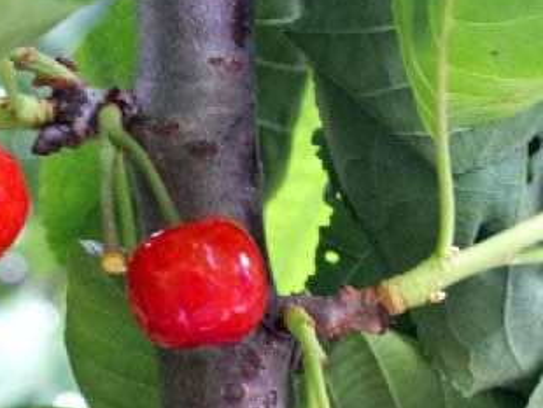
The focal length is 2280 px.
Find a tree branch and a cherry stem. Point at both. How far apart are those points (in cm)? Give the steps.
Tree branch: pixel (338, 310), depth ≈ 33.4 cm
Cherry stem: pixel (314, 382), depth ≈ 31.3 cm
Offset in the image plane ≈ 1.2 cm
Depth offset = 33.4 - 31.3 = 2.1 cm
Distance = sqrt(offset in the image plane^2 + depth offset^2) = sqrt(1.2^2 + 2.1^2) = 2.4 cm
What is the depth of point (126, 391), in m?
0.396
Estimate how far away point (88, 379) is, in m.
0.401
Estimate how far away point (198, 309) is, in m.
0.313
